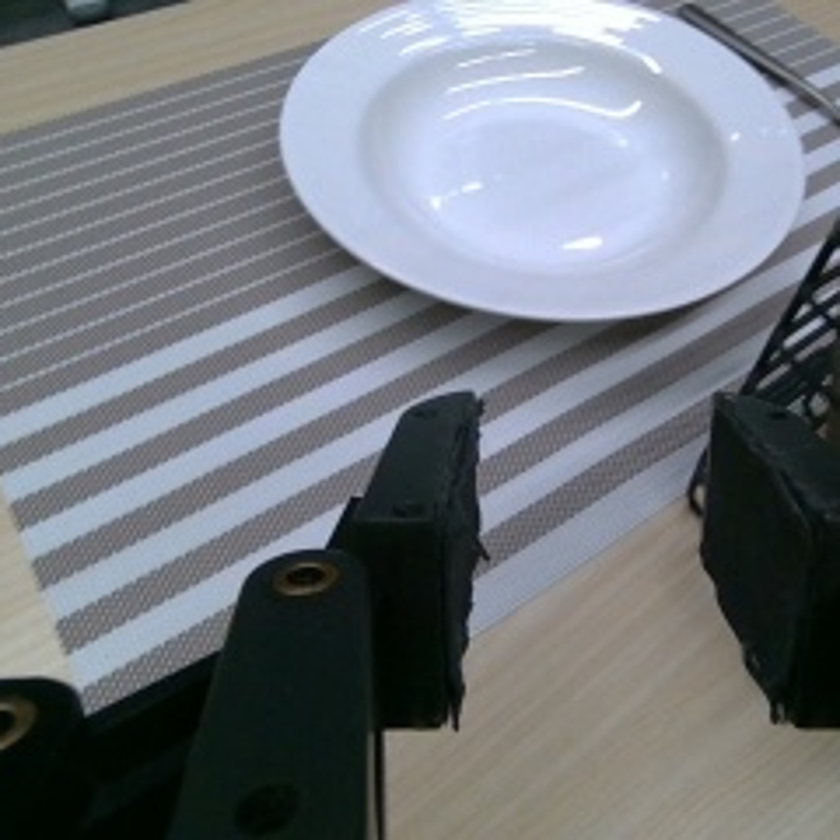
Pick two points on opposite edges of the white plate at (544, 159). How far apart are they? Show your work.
Physical size ≈ 20.3 cm
Edges: (285, 161), (799, 161)
Size in pixels = 799 − 285 = 514 px
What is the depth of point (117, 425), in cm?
25.5
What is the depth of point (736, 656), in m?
0.229
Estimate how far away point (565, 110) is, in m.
0.358
